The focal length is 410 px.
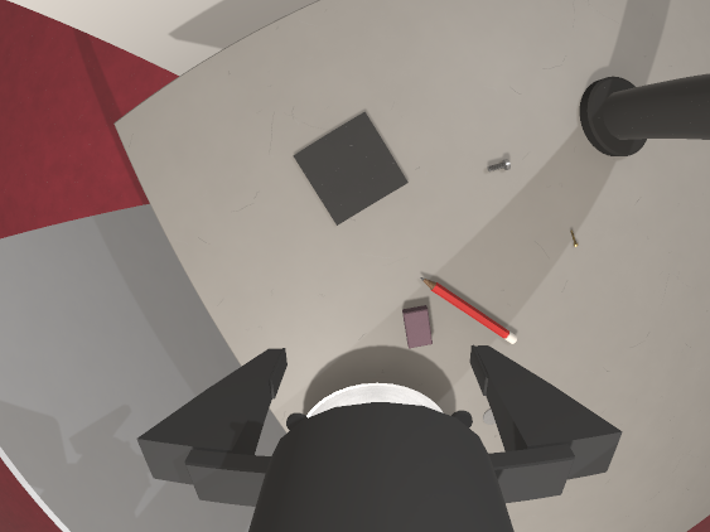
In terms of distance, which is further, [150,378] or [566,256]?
[150,378]

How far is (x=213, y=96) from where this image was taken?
0.375 m

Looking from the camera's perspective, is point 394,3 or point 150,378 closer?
point 394,3

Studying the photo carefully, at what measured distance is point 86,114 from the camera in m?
1.003

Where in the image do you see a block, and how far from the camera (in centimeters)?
(418,327), 41.3 centimeters

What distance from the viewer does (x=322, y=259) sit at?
41.2cm

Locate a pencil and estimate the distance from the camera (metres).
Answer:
(471, 310), 0.413 metres

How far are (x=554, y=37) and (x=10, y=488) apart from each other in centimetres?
272.8

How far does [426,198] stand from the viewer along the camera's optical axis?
397 mm

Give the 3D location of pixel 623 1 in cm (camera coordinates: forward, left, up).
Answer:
(33.6, -31.3, 31.8)

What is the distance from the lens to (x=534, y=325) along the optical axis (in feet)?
1.400

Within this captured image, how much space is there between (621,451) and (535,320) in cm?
29.6

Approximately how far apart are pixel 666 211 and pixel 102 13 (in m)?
0.737

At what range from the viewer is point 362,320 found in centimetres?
42.7

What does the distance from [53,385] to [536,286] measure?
26.19 inches

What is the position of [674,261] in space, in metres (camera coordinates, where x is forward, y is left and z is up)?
(0.407, -0.406, 0.009)

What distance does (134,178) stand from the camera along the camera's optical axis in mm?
1050

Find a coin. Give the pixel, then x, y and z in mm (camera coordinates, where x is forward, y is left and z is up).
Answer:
[488,417], at (452, -162, -185)

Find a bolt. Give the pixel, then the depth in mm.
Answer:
(501, 165), 380 mm

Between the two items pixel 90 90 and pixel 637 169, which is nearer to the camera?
pixel 637 169

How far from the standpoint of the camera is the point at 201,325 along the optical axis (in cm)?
98.0

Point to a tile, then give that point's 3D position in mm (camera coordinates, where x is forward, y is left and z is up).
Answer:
(351,168), at (387, 4, 95)
